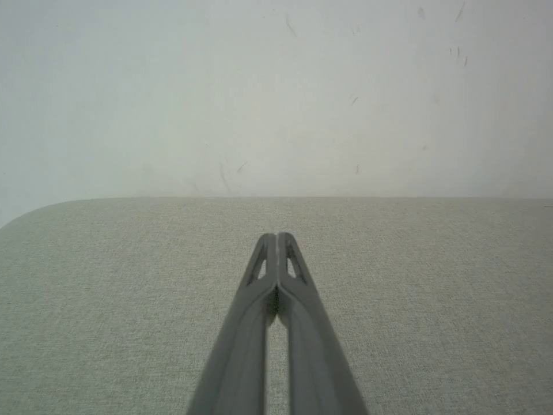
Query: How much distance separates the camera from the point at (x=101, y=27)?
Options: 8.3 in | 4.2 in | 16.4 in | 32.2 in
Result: 16.4 in
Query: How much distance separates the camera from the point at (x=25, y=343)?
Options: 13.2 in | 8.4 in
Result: 8.4 in
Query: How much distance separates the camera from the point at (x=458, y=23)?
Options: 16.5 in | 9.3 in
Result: 16.5 in
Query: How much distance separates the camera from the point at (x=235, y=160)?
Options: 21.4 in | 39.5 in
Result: 21.4 in
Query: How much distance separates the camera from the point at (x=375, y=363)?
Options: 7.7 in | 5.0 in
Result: 7.7 in
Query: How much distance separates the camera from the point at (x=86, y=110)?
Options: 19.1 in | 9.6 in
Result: 19.1 in
